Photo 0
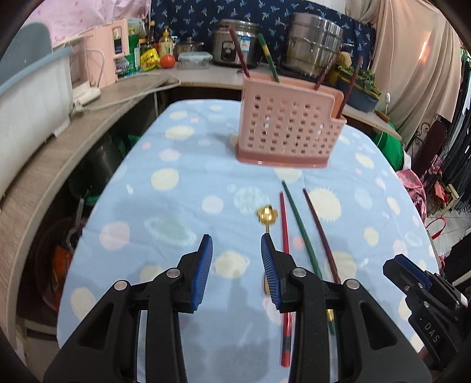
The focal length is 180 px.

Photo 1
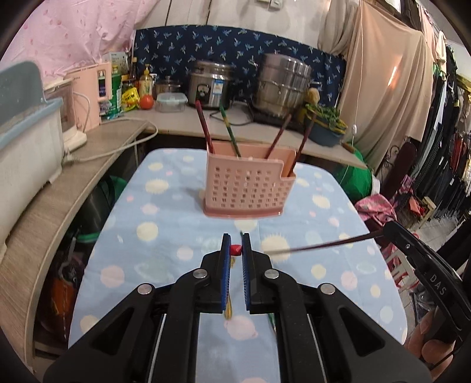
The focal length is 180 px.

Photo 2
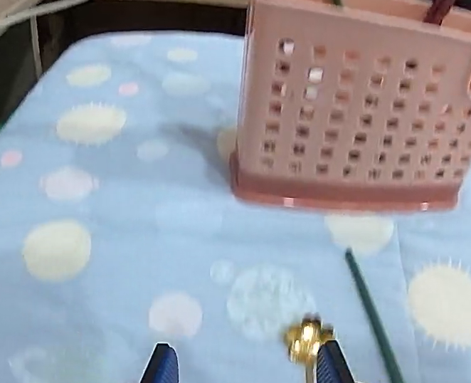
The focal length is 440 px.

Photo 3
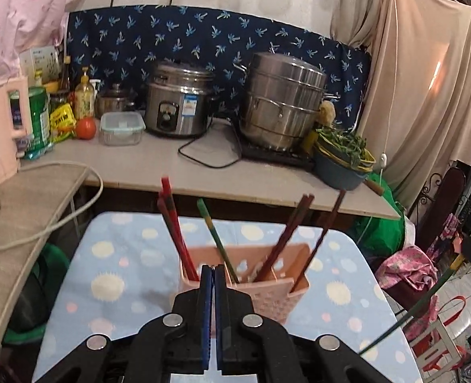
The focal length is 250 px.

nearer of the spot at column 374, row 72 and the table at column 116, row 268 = The table at column 116, row 268
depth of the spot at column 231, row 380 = 11.0 inches
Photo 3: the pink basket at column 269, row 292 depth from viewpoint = 11.6 inches
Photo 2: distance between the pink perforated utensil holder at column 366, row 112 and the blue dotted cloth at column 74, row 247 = 8.0 inches
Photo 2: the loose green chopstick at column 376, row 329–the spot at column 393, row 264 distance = 2.2 inches
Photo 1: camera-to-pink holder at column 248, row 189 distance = 13.8 inches
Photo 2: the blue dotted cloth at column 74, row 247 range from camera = 10.4 inches
